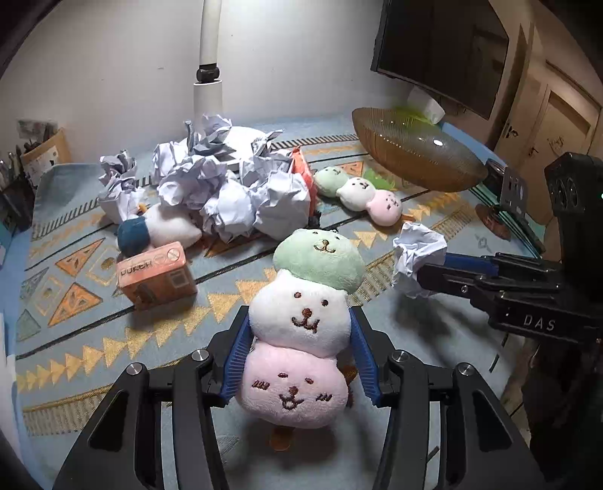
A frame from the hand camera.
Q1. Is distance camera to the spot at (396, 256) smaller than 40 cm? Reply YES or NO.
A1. YES

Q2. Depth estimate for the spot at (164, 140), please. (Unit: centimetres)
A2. 33.7 cm

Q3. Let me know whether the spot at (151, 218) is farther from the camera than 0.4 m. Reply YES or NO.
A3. NO

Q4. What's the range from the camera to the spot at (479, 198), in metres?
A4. 0.364 m

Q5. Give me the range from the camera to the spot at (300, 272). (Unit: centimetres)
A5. 12.0 cm

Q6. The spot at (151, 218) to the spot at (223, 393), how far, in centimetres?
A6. 16.8 cm

